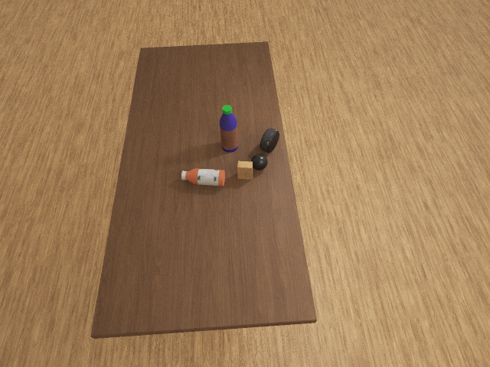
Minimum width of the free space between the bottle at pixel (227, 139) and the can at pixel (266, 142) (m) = 0.08 m
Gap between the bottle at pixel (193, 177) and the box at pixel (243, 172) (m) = 0.04 m
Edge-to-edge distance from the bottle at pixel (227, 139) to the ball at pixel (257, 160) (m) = 0.08 m
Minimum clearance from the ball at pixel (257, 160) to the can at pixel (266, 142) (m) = 0.02 m
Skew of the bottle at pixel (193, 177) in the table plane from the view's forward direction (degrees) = 84°
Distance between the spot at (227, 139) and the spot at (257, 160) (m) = 0.13 m
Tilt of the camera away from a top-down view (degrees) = 35°
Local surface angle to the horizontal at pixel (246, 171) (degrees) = 89°
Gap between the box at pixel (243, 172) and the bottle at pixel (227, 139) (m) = 0.09 m
